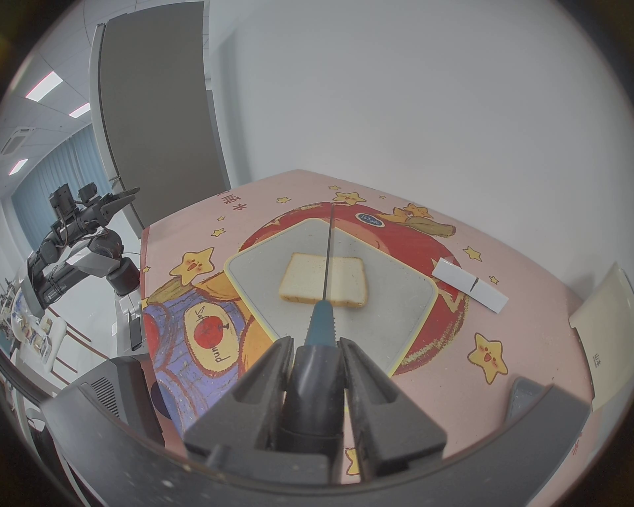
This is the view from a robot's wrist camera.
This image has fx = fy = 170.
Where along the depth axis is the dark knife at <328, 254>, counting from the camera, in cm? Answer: I'd estimate 24.5cm.
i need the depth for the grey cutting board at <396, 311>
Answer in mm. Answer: The camera is 180mm from the grey cutting board at <396, 311>.
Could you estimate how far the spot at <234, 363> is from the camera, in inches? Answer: Depth: 5.6in.
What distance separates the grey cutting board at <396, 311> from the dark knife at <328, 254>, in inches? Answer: My estimate is 4.7in.
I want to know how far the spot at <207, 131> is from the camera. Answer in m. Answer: Looks like 0.602m.
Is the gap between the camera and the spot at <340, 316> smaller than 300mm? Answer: Yes
